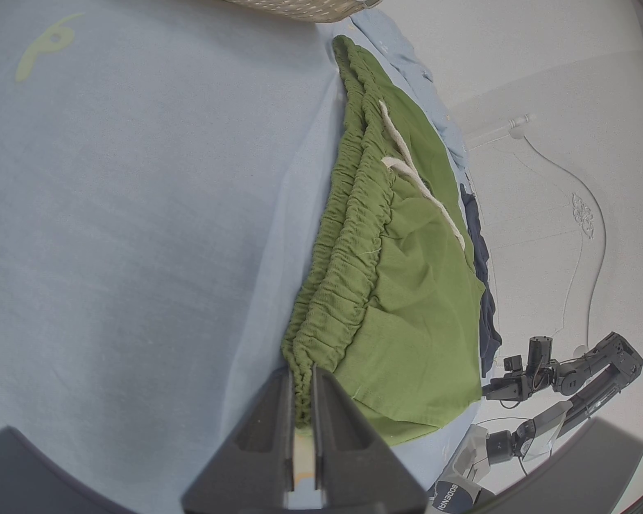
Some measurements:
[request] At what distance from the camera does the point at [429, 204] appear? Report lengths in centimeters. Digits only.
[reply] 14.6
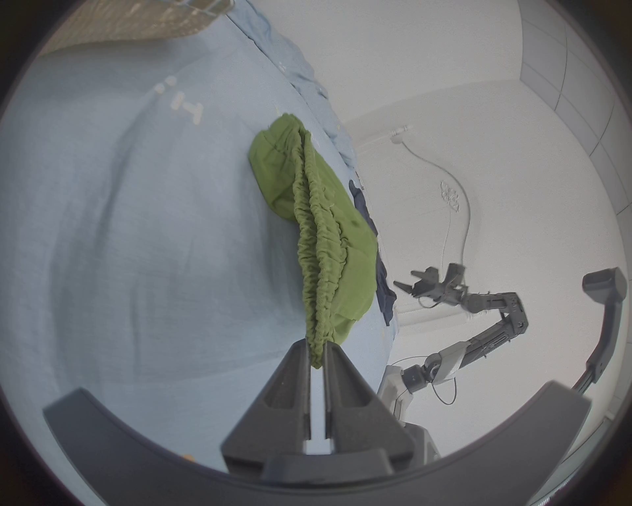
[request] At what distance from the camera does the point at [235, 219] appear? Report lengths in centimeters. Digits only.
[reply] 12.7
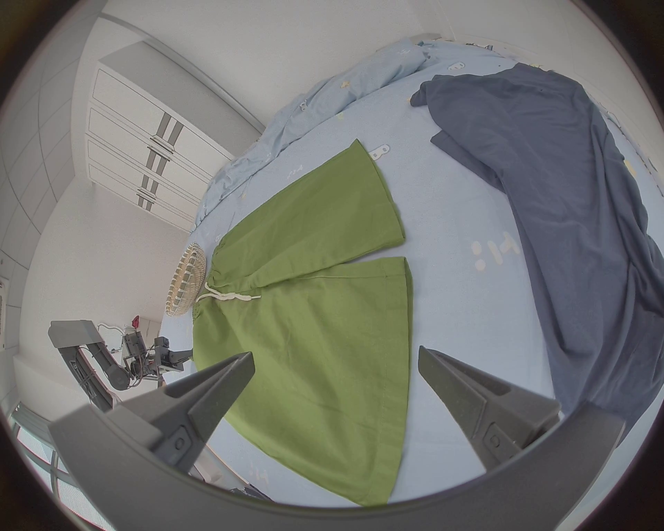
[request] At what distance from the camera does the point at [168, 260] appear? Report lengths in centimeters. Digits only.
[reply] 181.8
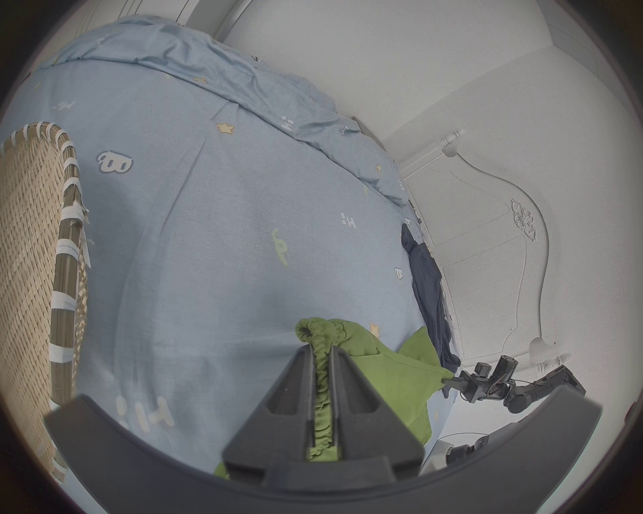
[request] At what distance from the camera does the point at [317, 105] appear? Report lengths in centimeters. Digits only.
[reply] 43.6
